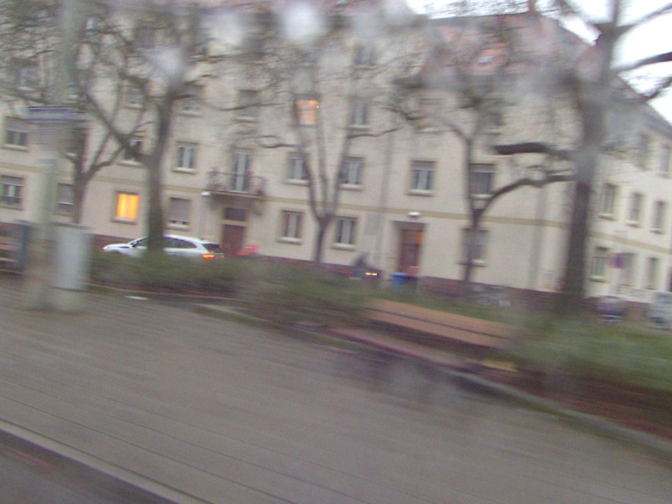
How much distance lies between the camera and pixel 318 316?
9410mm

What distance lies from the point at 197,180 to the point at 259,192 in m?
3.80

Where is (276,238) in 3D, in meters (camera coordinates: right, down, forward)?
(-3.16, -0.69, 32.71)

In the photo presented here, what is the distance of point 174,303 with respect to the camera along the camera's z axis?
40.1 ft

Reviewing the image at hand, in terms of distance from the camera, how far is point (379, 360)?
26.3 ft

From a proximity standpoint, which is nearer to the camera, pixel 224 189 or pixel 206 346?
pixel 206 346

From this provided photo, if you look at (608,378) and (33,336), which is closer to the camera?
(608,378)

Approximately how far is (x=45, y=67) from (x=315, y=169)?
2575 centimetres

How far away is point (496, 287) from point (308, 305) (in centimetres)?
2039

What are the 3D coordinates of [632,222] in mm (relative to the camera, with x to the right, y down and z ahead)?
(15552, -1461, 31797)

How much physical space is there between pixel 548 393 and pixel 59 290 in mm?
7194

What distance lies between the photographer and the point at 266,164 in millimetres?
32944

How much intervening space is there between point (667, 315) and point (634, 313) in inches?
190

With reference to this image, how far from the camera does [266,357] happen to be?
7575 millimetres

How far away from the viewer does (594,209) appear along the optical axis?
37.3ft

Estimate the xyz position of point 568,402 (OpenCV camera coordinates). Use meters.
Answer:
(2.35, 1.47, 6.10)

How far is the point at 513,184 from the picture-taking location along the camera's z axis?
92.6 ft

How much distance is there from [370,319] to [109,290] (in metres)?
5.79

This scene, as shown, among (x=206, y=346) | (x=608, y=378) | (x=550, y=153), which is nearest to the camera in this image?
(x=608, y=378)

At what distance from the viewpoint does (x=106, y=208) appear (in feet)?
110

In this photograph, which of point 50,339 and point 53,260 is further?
point 53,260

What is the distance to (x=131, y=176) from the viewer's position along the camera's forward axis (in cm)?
3365

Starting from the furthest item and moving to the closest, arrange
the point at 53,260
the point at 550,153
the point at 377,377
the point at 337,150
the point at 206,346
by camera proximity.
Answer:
the point at 337,150
the point at 550,153
the point at 53,260
the point at 206,346
the point at 377,377
